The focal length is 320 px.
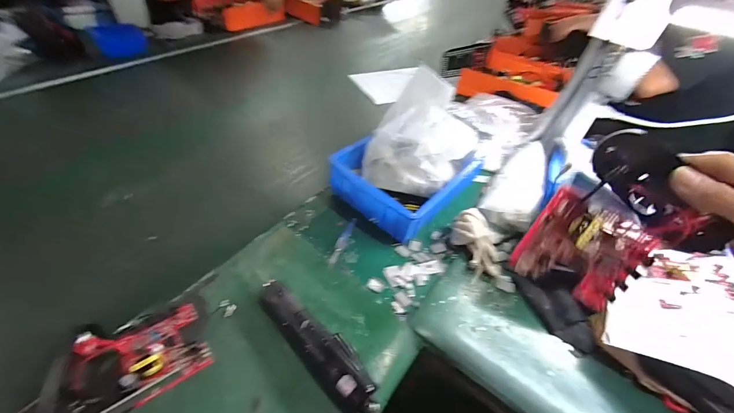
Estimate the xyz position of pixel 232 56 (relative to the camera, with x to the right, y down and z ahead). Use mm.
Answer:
(-426, -476, 1028)

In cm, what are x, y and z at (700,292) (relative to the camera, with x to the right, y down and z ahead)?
(45.0, 11.6, 43.6)

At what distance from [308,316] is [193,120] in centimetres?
83.0

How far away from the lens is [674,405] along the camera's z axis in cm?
40.8

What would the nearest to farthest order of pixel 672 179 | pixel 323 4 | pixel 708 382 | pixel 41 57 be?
1. pixel 672 179
2. pixel 708 382
3. pixel 41 57
4. pixel 323 4

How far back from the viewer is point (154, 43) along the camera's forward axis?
1.013m

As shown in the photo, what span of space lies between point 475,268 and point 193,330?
0.424 m

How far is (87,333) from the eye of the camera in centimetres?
37.5

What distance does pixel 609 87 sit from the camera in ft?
1.850

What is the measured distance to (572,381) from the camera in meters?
0.429

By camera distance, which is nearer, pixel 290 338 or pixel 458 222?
pixel 290 338

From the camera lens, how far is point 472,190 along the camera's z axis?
0.734 meters

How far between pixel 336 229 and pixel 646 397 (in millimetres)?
501

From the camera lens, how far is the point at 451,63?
41.36 inches

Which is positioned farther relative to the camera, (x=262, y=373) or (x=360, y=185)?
(x=360, y=185)

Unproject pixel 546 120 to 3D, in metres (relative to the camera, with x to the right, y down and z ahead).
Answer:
(0.377, -0.180, 0.678)

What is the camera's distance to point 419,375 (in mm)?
1129

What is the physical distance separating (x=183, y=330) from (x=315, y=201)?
29.6 cm

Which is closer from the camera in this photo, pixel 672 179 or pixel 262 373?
pixel 672 179

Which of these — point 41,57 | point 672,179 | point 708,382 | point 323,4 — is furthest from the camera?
point 323,4

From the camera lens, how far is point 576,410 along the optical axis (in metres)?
0.402

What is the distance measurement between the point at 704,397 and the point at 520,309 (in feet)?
0.711

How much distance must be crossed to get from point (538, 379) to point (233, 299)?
1.399ft
